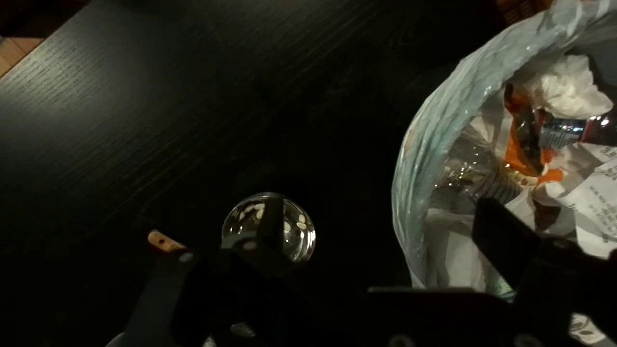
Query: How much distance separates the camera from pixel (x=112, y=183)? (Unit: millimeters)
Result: 495mm
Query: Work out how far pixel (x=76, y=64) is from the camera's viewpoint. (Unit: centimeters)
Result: 44.3cm
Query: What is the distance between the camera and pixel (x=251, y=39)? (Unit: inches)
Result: 17.9in
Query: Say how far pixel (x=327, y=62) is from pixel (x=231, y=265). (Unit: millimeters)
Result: 403mm
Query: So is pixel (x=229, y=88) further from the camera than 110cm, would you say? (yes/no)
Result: no
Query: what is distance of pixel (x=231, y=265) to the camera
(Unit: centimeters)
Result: 11.1cm
